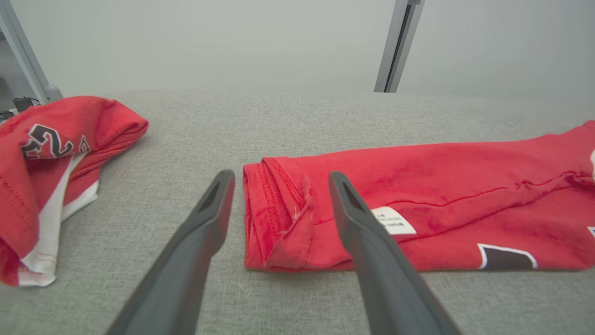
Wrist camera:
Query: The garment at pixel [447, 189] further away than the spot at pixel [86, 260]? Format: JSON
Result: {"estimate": true}
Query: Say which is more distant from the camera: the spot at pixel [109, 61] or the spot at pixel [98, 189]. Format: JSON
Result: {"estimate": "spot at pixel [109, 61]"}
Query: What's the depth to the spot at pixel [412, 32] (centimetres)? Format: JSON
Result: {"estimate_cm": 62.2}
